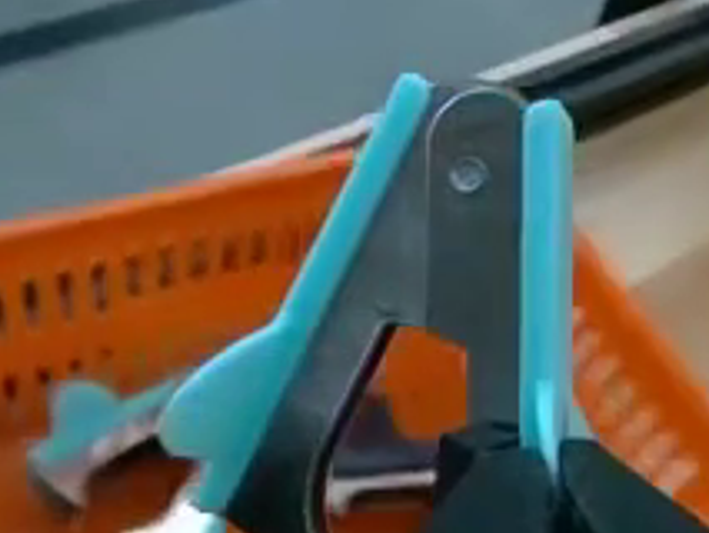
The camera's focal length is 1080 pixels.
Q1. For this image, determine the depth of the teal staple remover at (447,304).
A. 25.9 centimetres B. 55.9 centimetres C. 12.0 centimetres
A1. C

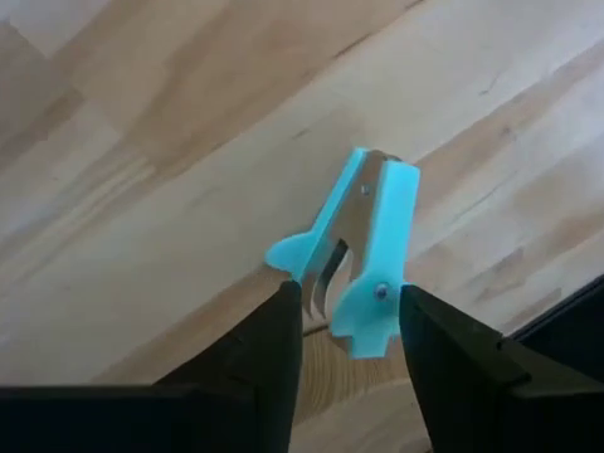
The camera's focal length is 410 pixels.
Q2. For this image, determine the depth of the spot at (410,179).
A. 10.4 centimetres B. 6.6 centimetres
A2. A

